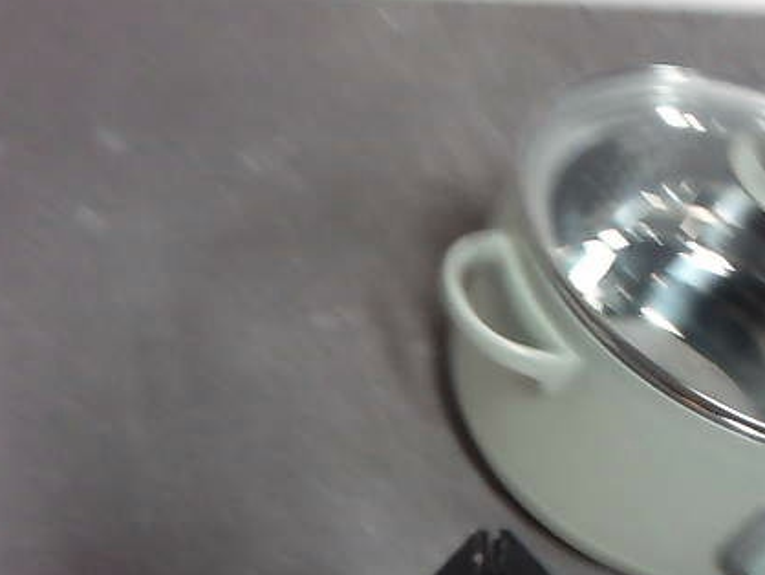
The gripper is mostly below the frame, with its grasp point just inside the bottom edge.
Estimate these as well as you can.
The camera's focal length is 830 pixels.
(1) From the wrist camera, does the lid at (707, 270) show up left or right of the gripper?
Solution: Right
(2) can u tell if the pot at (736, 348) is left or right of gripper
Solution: Right
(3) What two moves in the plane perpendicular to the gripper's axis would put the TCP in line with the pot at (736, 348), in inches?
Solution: 5.6 inches to the right / 2.9 inches down
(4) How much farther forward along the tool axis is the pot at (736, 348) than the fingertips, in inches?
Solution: 13.6 inches
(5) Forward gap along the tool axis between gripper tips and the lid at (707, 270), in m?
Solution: 0.345 meters
